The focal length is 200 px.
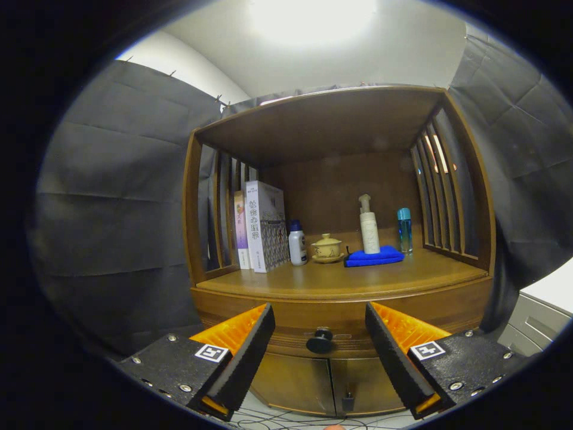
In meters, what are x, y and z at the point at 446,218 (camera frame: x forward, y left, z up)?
(0.327, -0.349, -0.006)

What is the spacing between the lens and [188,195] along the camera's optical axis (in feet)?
1.208

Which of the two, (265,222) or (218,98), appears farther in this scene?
(218,98)

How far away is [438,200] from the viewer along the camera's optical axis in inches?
13.96

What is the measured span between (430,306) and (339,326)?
0.445 feet

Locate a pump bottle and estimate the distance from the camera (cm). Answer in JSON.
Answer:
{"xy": [369, 226], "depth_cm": 47.8}

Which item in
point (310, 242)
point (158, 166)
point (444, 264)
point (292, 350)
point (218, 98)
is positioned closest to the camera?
point (292, 350)

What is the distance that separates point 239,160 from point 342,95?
1.238 ft

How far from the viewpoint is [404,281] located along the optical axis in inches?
9.93

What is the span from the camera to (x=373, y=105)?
0.985ft

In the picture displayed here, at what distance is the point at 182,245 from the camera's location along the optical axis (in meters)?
0.896

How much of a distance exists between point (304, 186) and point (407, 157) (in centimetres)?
36.5

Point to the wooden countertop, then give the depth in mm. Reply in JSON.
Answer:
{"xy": [342, 280], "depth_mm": 319}

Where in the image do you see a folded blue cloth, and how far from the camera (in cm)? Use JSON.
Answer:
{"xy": [375, 257], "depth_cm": 40.0}

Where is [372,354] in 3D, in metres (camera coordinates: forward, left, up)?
(0.197, -0.117, -0.240)

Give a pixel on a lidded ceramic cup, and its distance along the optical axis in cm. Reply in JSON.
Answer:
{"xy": [327, 248], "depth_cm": 47.4}

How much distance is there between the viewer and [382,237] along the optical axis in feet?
1.772

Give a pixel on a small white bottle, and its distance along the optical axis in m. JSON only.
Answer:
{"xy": [297, 243], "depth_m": 0.495}

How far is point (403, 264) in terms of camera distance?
35.4 cm

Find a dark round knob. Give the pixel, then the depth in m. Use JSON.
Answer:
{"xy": [319, 341], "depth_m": 0.199}

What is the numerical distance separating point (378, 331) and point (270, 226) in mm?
421

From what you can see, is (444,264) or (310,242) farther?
(310,242)

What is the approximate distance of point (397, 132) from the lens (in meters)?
0.407
